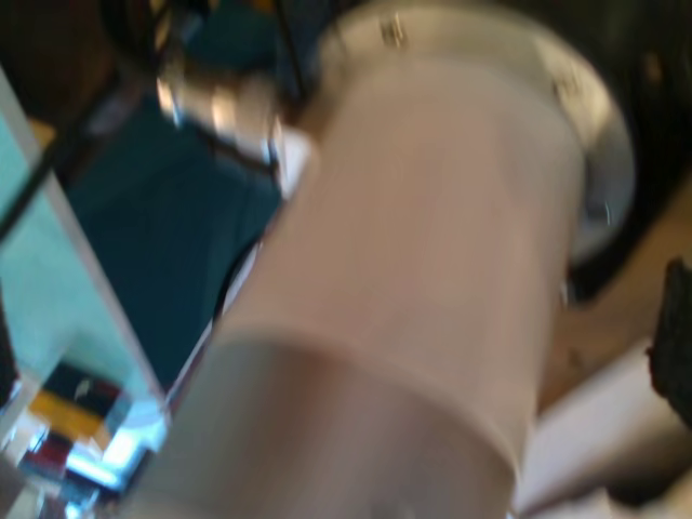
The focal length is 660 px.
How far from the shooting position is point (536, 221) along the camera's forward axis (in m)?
0.179

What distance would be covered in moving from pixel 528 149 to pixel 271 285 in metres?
0.082

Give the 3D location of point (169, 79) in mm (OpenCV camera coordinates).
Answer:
(-61, -64, 231)

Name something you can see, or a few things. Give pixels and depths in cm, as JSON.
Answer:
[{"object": "white arm segment", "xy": [433, 249], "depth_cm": 16.0}]

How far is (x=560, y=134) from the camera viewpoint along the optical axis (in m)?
0.196

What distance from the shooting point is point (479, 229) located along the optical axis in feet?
0.548

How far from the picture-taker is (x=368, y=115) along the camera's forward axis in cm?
19.3

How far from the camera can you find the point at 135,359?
660 mm

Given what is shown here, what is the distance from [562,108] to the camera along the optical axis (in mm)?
200

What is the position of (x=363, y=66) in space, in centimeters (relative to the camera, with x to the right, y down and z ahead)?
(0.7, -6.4, 21.5)

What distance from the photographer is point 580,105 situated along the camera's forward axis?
200 millimetres

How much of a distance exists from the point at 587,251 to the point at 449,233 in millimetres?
114

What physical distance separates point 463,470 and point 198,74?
0.158 m

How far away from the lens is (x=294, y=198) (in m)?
0.187

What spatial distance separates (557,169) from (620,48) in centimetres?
3.9
